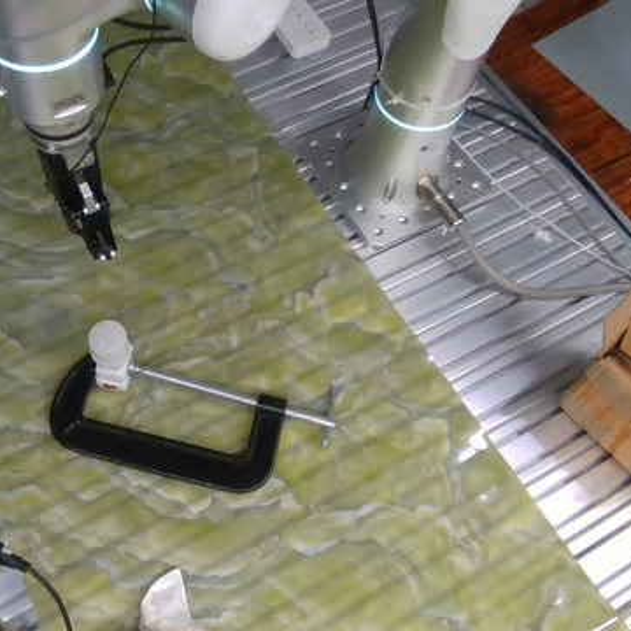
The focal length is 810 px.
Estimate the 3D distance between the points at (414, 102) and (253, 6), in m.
0.480
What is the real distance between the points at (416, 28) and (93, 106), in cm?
44.1
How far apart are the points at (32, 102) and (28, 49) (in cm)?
6.3
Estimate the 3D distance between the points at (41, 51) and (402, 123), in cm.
57.6
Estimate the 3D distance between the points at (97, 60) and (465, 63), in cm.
49.1
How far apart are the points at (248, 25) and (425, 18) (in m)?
0.398
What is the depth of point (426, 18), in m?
0.943
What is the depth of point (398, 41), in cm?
101.1
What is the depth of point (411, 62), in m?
1.001
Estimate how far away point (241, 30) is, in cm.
63.2
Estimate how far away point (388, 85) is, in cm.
105.9
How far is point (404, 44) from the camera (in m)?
1.000
